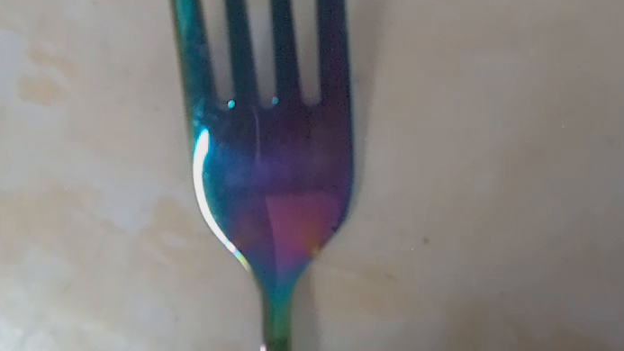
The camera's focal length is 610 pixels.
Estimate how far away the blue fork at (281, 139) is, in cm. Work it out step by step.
Physical span ≈ 2.3 cm
Opposite edges: (192, 150), (351, 131)
Apparent span = √((351 - 192)² + (150 - 131)²) = 160 px
Distance from the camera = focal length · physical span / apparent span = 610 · 2.3 / 160 = 8.8 cm
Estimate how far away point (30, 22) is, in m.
0.089
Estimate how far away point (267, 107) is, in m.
0.086
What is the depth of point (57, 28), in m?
0.089
